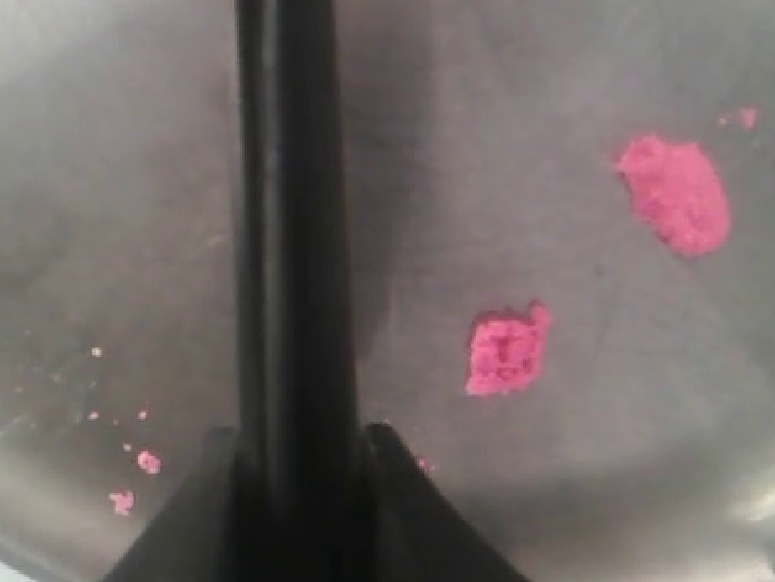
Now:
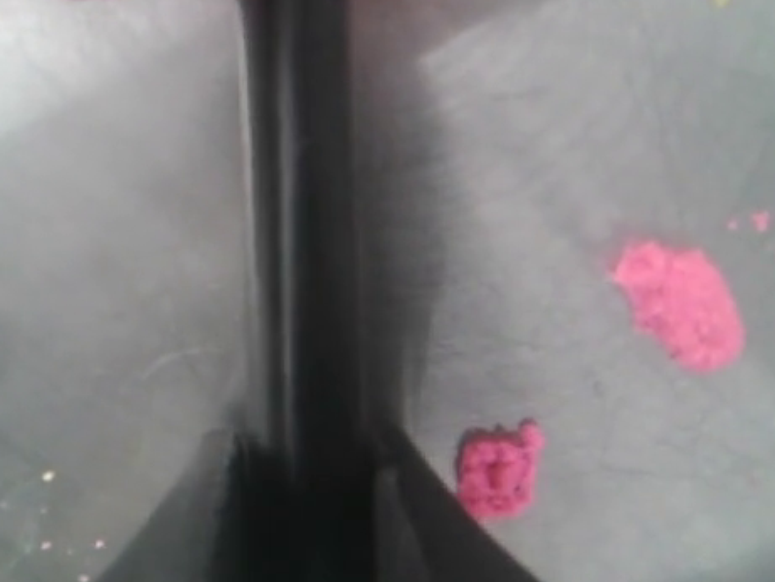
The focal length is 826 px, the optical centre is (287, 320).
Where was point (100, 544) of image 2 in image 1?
[143, 414]
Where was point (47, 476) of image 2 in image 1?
[96, 352]
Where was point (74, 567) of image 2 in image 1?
[119, 436]
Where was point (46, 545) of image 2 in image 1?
[93, 416]
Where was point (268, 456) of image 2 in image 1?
moved
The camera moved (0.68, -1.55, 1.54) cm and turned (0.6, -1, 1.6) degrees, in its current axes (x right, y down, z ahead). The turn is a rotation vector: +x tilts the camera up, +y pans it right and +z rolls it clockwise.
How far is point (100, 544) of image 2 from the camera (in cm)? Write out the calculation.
Same point in image 1: (143, 414)
Lens distortion: small
Without the rotation = (143, 414) rotated by (-0.6, 1, -1.6) degrees = (160, 426)
Shift in y = 426 - 544 = -118 px
Pixels from centre = 426 - 320 = 106 px
Depth = (focal length * move down - pixels from centre * move ahead) / shift = (826 * (-1.55) - 106 * 1.54) / (-118) = (-1280.3 - 163.24) / (-118) = -1443.54 / (-118) = 12.2 cm
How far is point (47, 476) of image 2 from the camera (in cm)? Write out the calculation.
Same point in image 1: (96, 352)
Lens distortion: small
Without the rotation = (96, 352) rotated by (-0.6, 1, -1.6) degrees = (112, 366)
Shift in y = 366 - 476 = -110 px
Pixels from centre = 366 - 320 = 46 px
Depth = (focal length * move down - pixels from centre * move ahead) / shift = (826 * (-1.55) - 46 * 1.54) / (-110) = (-1280.3 - 70.84) / (-110) = -1351.14 / (-110) = 12.3 cm
